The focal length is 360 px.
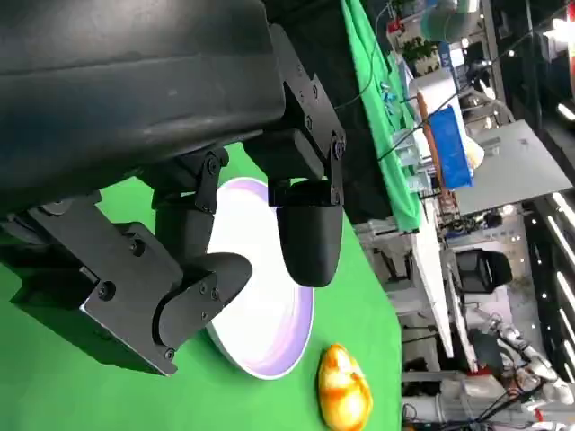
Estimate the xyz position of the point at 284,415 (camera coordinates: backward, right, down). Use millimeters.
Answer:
(-360, -8, 204)

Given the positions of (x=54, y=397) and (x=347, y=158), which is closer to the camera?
(x=54, y=397)

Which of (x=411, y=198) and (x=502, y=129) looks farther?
(x=502, y=129)

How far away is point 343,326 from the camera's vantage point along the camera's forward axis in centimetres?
56.4

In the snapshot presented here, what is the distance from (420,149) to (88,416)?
1.052m

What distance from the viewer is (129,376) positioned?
0.220 meters

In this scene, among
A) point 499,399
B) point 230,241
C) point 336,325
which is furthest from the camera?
point 499,399

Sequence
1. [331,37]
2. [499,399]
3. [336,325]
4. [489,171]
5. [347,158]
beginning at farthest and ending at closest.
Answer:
[499,399]
[489,171]
[347,158]
[331,37]
[336,325]

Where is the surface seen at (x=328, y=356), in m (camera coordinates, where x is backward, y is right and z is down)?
(-0.448, 0.046, 0.178)

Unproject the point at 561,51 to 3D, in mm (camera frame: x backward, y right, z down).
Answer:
(-4428, 3411, -2103)

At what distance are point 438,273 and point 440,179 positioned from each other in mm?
531

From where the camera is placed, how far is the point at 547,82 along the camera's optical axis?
461.4 centimetres

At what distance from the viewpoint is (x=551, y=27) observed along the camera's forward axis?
4.425 metres

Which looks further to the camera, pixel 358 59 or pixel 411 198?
pixel 411 198

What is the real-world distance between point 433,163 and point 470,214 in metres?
0.318

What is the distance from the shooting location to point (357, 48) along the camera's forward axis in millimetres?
794

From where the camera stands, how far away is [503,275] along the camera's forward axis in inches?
116.37

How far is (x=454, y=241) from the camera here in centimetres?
452.5

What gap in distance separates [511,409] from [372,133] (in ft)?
5.205

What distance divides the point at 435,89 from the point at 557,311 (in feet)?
10.202

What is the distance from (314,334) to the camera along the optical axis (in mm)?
467

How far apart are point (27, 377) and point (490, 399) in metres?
2.168

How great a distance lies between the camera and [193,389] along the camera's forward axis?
0.263m
